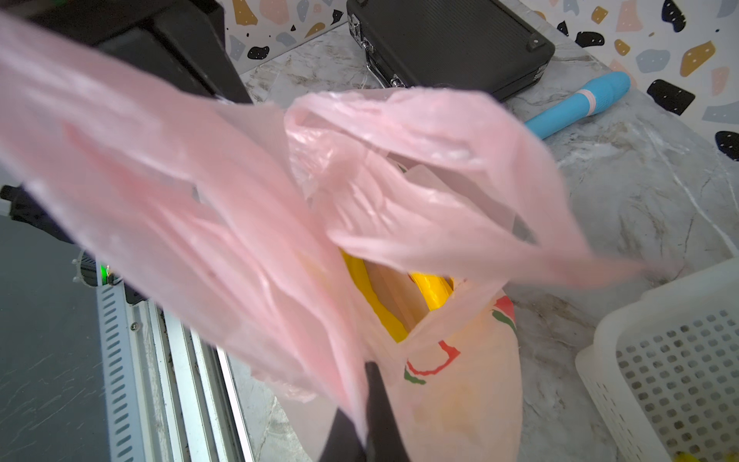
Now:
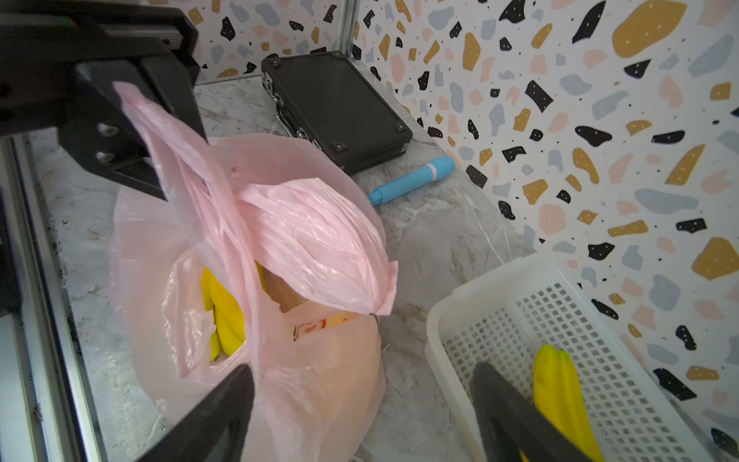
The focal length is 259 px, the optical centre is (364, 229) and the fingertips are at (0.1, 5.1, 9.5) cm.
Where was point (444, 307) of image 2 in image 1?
[627, 319]
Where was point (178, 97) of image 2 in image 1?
[208, 59]
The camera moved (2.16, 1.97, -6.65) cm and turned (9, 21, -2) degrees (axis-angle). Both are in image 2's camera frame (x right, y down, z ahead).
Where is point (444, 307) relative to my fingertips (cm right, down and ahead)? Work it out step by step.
Same point in image 1: (627, 319)
Lens distortion: small
Corrected for the turn = (627, 319) rotated by (-9, -21, 2) degrees = (488, 346)
Shift in x = 488 - 444 = 44 px
Pixels from centre = 488 - 364 = 124 px
Depth = (focal length · move right - pixels from centre · move ahead) / shift = (259 · 2.16 - 124 · (-6.65)) / 44 = (559.44 - (-824.6)) / 44 = 1384.04 / 44 = 31.5 cm
Right of the camera ≈ 9.8 cm
Down from the camera ≈ 8.8 cm
Offset = (right, down, depth) - fingertips = (9.8, 8.8, 31.5) - (0.1, 5.1, 9.5) = (9.7, 3.7, 22.0) cm
Between the fingers? no
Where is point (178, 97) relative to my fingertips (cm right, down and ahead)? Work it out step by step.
Same point in image 1: (208, 59)
Lens distortion: small
Corrected for the turn = (208, 59) rotated by (-9, -21, 2) degrees = (72, 57)
Shift in x = 72 - 178 = -106 px
Pixels from centre = 72 - 364 = -292 px
Depth = (focal length · move right - pixels from centre · move ahead) / shift = (259 · 2.16 - (-292) · (-6.65)) / (-106) = (559.44 - 1941.8) / (-106) = -1382.36 / (-106) = 13.0 cm
Right of the camera ≈ -9.4 cm
Down from the camera ≈ -6.2 cm
Offset = (right, down, depth) - fingertips = (-9.4, -6.2, 13.0) - (0.1, 5.1, 9.5) = (-9.5, -11.3, 3.5) cm
Between the fingers? no
